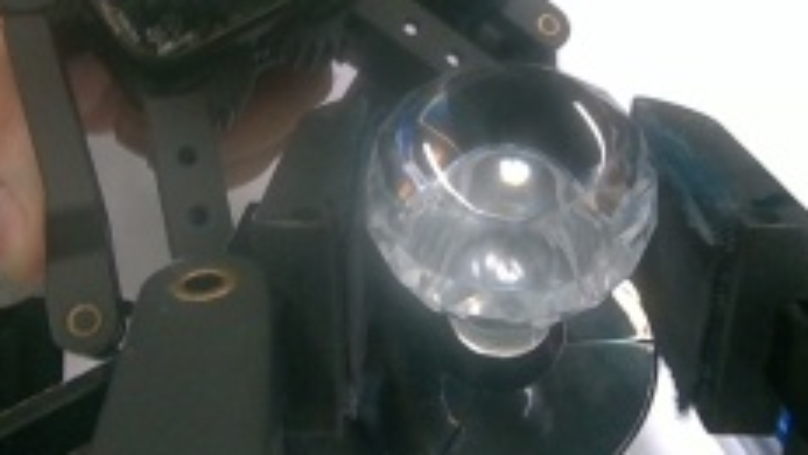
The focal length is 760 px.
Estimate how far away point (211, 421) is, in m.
0.057
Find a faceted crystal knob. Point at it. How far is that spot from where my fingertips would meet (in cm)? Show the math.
Where the fingertips would meet: at (498, 198), depth ≈ 11.2 cm
Faceted crystal knob: at (508, 180), depth ≈ 8.9 cm
Forward = object depth - fingertip depth = 8.9 - 11.2 = -2.3 cm
Right of the fingertips ≈ -0.1 cm
Down from the fingertips ≈ -0.4 cm
Total distance = √(forward² + right² + down²) = √((-2.3)² + (-0.1)² + (-0.4)²) = 2.3 cm
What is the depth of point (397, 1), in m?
0.144
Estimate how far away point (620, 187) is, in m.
0.089
